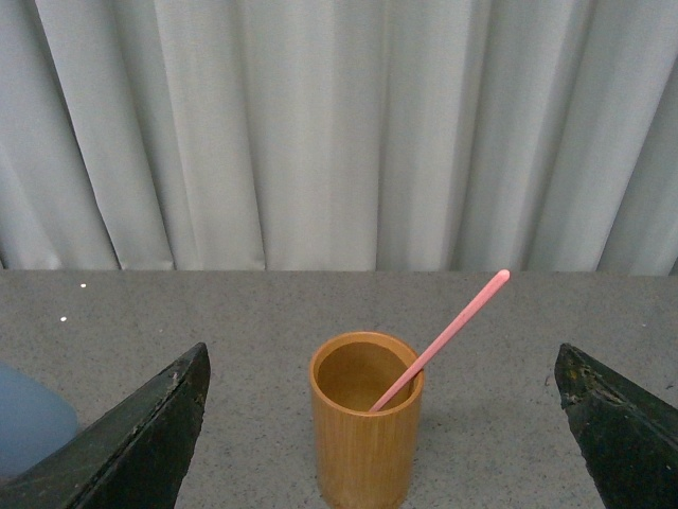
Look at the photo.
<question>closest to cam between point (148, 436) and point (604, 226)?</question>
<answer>Point (148, 436).</answer>
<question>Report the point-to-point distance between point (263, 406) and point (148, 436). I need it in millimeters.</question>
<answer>Around 375mm.</answer>
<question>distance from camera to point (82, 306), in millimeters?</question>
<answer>Around 568mm.</answer>
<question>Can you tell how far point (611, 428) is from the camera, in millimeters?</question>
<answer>Around 81mm.</answer>
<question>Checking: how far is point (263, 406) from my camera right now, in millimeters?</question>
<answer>Around 427mm.</answer>
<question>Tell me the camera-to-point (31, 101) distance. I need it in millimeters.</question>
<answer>Around 510mm.</answer>
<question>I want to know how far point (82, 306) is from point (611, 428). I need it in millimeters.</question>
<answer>Around 632mm.</answer>
